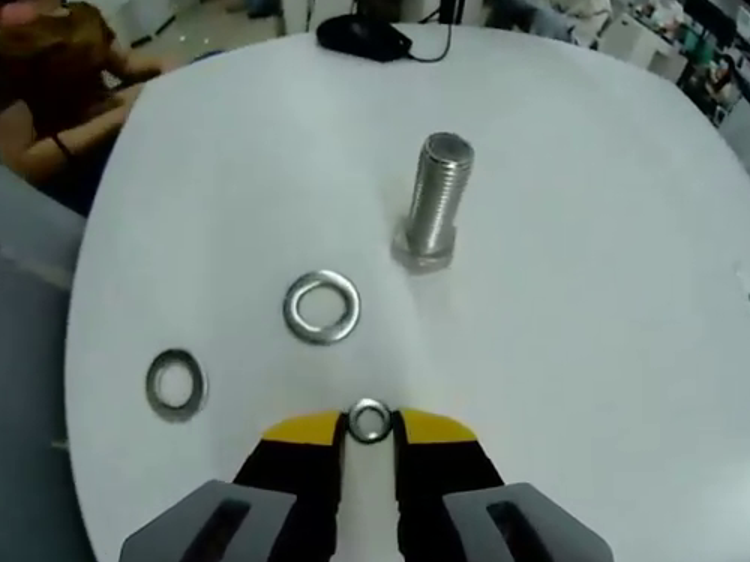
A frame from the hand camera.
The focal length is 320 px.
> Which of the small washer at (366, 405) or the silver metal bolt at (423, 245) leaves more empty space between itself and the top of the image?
The small washer
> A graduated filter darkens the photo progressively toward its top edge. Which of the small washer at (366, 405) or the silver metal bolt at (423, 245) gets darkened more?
The silver metal bolt
